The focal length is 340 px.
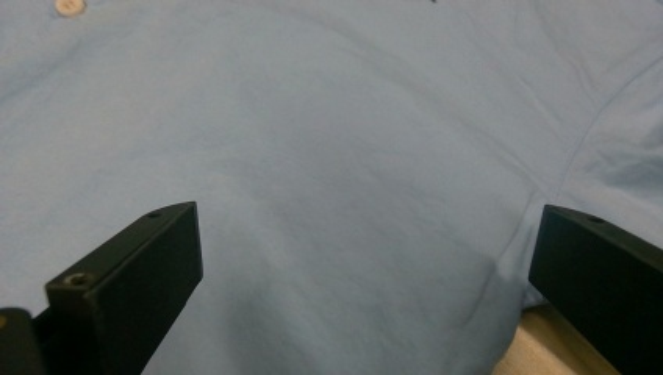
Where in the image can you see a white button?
[69, 8]

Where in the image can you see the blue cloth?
(329, 174)

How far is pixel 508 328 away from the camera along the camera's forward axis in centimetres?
10.4

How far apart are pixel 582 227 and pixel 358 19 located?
0.144m

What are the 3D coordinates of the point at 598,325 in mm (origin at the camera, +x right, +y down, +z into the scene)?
(58, 30, 74)

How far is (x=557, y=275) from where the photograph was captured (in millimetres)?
84

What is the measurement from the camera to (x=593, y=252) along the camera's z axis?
0.244 ft

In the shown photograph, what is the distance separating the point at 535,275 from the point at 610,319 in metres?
0.020

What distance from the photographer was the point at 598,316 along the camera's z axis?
0.074 m

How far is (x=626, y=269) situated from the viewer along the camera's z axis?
0.067m

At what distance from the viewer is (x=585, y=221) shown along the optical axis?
0.259 feet

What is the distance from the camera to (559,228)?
0.272ft

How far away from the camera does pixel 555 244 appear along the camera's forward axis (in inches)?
3.31

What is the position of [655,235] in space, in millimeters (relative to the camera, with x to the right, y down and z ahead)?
(113, 17, 117)
